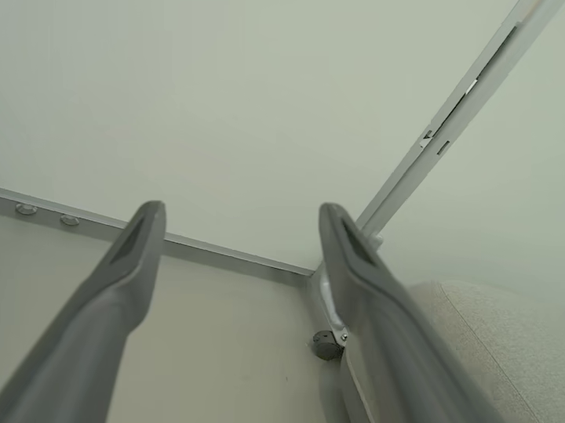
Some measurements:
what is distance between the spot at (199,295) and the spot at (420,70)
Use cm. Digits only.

60.7

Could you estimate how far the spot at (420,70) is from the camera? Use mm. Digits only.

718

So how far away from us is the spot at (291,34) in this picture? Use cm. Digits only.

61.5

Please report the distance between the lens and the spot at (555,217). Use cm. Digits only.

105.0

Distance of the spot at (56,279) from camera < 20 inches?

nope

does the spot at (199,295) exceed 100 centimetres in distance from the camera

nope

